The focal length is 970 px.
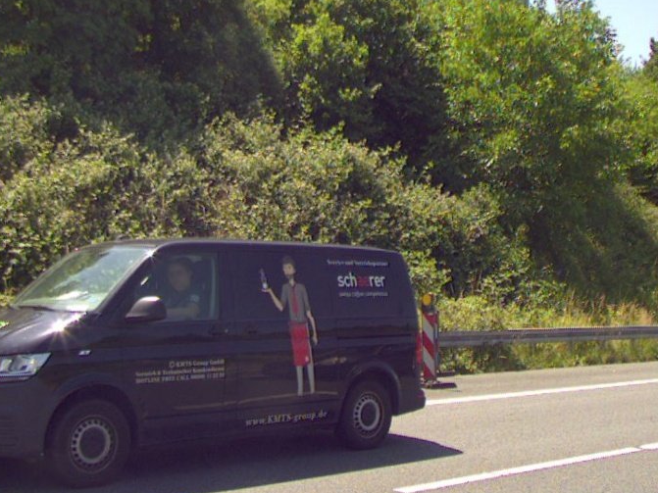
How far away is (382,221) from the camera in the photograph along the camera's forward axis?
938 inches

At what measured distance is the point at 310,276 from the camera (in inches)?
353

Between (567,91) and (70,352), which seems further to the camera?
(567,91)

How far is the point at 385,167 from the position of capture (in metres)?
26.4

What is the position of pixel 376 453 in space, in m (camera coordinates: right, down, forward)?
(0.43, 1.84, 8.97)

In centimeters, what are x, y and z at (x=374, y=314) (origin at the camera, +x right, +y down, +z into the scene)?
(43, 63, 936)

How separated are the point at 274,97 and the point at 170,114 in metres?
3.62

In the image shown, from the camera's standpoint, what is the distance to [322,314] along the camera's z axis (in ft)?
29.0

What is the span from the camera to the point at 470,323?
2018 cm

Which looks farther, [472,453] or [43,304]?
[472,453]

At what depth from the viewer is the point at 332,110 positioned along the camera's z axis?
2739 centimetres

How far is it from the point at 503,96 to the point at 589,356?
10.8 metres

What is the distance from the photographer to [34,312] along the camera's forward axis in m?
7.74

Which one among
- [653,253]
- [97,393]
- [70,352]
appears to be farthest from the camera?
[653,253]

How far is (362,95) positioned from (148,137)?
25.0 feet

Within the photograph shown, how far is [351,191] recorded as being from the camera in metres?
25.6

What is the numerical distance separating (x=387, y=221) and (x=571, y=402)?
1182 cm

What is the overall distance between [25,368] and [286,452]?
274cm

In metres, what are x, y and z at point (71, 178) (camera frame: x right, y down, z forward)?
(-5.23, -1.31, 19.50)

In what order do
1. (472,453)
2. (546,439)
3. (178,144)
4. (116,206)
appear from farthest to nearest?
(178,144)
(116,206)
(546,439)
(472,453)

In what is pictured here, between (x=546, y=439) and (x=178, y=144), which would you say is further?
(x=178, y=144)

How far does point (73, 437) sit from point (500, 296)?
1848 cm

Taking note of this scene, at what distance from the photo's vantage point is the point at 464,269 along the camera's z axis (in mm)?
24691
